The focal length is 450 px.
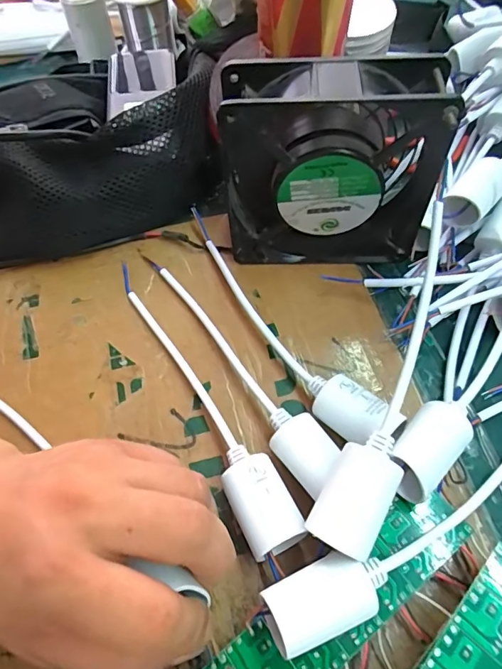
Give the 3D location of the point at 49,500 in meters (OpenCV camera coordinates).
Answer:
(-0.075, 0.062, 0.169)

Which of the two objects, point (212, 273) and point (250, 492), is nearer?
point (250, 492)

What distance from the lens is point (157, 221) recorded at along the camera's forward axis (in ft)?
1.104

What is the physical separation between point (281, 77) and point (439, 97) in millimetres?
80

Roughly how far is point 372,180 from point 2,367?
25.2cm

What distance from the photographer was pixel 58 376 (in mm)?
280

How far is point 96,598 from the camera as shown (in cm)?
14.9

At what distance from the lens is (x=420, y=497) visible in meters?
0.214

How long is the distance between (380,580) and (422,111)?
0.219 m

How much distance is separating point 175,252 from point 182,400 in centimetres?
11.5

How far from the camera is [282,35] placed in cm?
27.2

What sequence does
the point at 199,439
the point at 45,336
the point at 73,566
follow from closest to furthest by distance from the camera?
the point at 73,566, the point at 199,439, the point at 45,336

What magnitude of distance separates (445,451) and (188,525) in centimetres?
12.7

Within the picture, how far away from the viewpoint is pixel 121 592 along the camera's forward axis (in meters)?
0.152

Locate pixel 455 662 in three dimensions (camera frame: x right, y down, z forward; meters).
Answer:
(0.081, 0.130, 0.180)

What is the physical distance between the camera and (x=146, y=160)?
31.0cm

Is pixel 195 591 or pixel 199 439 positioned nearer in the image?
pixel 195 591

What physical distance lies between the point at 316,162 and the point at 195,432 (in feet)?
0.541

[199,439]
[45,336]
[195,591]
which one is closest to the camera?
[195,591]

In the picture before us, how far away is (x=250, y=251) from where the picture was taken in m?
0.311

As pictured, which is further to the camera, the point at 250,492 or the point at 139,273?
the point at 139,273

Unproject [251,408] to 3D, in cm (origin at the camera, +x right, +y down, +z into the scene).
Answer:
(0.0, 4.3, 26.5)

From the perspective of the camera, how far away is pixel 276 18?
26.7 cm
